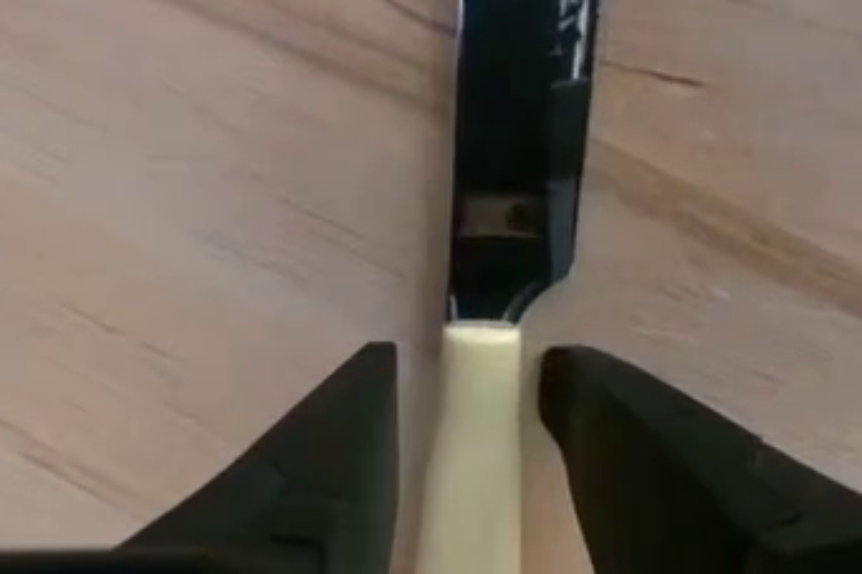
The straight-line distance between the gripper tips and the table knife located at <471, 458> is 12 millimeters.
